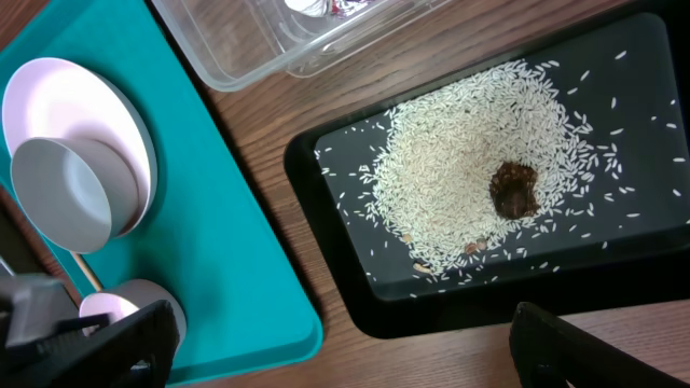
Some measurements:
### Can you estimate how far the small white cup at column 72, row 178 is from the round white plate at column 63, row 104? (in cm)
8.0 centimeters.

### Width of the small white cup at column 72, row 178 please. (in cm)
12.0 centimeters.

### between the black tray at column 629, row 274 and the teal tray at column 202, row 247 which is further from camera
The teal tray.

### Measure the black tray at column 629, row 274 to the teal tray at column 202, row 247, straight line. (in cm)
38.1 centimeters.

